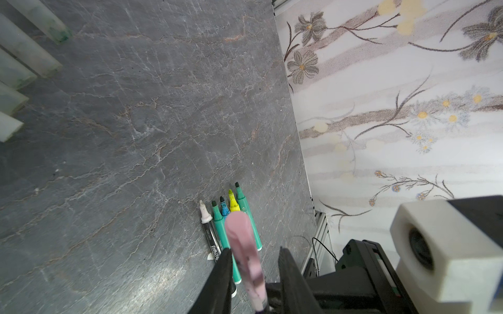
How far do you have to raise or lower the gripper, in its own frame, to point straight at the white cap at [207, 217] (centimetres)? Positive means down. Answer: 8.1
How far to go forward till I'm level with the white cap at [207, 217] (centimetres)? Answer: 10.8
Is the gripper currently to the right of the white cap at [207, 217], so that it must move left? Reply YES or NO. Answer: YES
